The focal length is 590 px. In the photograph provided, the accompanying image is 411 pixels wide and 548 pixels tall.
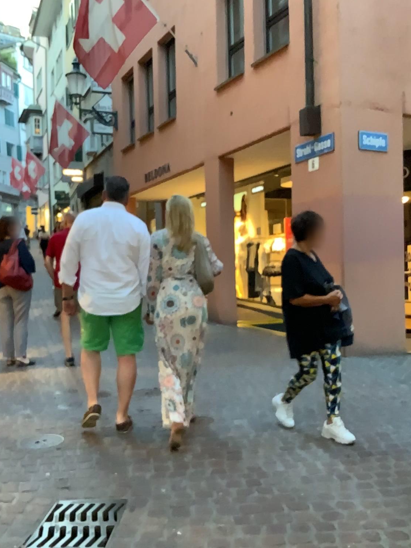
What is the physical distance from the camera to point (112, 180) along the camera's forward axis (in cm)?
415

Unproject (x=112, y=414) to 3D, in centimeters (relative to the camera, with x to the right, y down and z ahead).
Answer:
(-65, 98, 409)

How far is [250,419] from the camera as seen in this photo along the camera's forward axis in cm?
420

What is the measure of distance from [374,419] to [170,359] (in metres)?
1.46

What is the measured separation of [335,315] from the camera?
3836mm

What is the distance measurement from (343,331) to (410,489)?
113cm

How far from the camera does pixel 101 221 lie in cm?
400

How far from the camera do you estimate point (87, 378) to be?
4.10 meters

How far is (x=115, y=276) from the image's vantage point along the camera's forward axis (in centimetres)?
398

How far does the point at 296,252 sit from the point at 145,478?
1.68 meters

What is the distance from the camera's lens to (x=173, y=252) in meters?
4.07

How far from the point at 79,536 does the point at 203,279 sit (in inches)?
76.9

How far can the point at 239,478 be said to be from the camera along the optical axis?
3.22 meters

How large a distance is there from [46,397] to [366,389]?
2606mm

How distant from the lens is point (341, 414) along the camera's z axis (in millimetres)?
4214

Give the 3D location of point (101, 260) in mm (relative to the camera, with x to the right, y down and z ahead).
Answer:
(-702, -92, 3981)

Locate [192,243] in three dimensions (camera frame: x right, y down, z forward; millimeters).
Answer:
(-90, -207, 4069)
